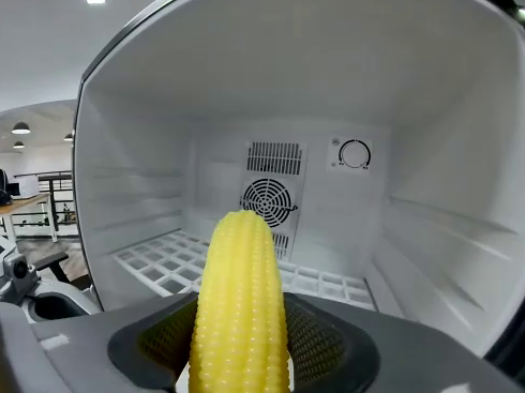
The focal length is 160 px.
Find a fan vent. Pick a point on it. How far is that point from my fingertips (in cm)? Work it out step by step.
Where the fingertips would meet: at (232, 288), depth ≈ 10.7 cm
Fan vent: at (268, 197), depth ≈ 26.0 cm
Forward = object depth - fingertip depth = 26.0 - 10.7 = 15.3 cm
Right of the fingertips ≈ 4.8 cm
Down from the fingertips ≈ -7.6 cm
Total distance = sqrt(forward^2 + right^2 + down^2) = sqrt(15.3^2 + 4.8^2 + (-7.6)^2) = 17.7 cm
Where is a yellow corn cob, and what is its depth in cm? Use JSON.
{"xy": [239, 342], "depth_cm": 6.2}
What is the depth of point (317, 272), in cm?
22.2
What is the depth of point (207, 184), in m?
0.31
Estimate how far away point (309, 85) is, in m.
0.14
